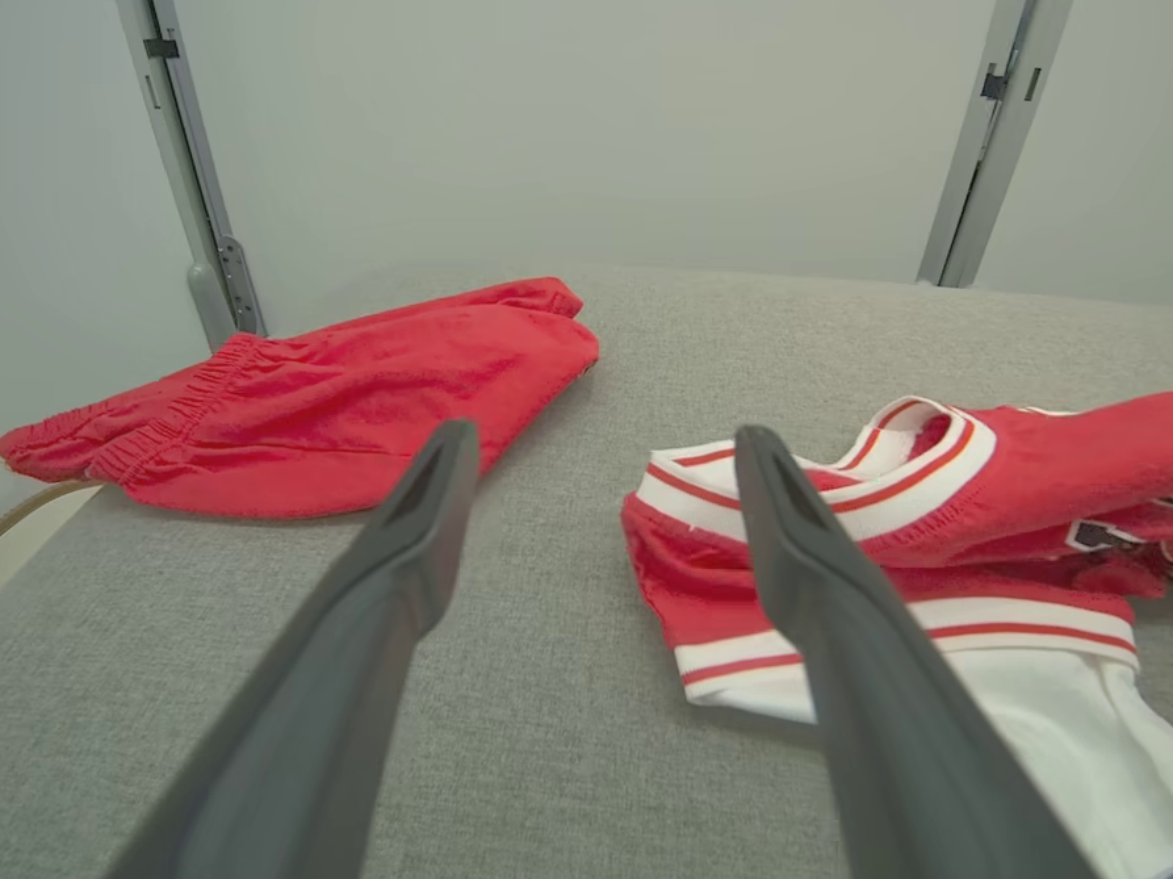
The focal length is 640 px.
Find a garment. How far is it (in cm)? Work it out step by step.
Location: (279, 432)
Opposite edges: (23, 474), (590, 366)
Apparent span = sqrt((590 - 23)^2 + (474 - 366)^2) = 577 px
Actual span: about 28.6 cm
Distance = focal length * actual span / apparent span = 640 * 28.6 / 577 = 31.7 cm
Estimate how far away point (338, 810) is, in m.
0.06
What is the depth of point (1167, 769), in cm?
17.8
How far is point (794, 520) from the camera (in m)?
0.08
